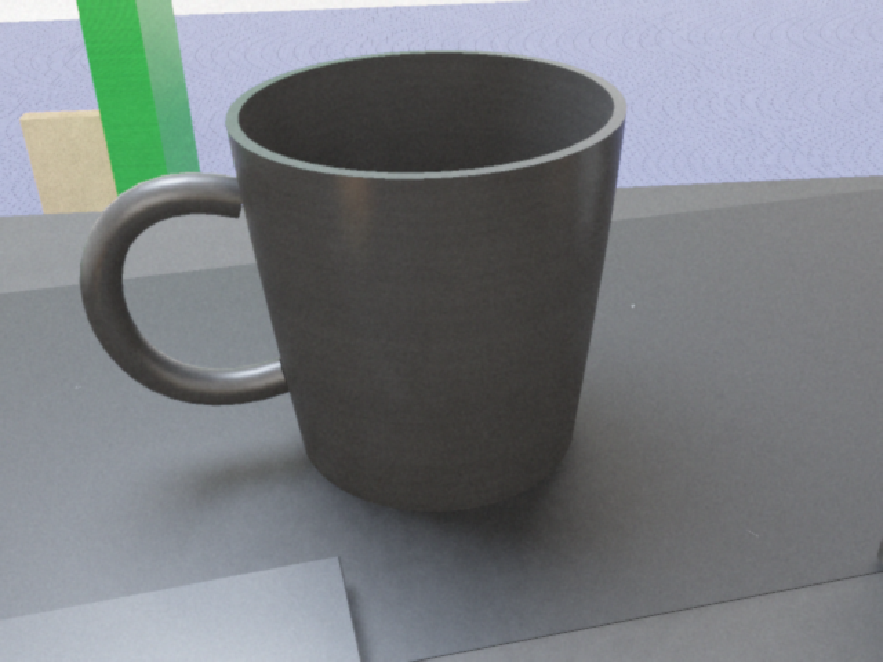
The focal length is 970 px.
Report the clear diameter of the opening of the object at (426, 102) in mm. about 90 millimetres
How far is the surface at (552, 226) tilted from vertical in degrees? about 4 degrees
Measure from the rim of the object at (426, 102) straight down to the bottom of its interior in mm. about 90 millimetres
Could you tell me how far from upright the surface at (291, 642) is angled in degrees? about 90 degrees
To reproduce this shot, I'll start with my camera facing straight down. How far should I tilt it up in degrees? about 59 degrees
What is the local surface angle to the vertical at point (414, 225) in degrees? about 3 degrees
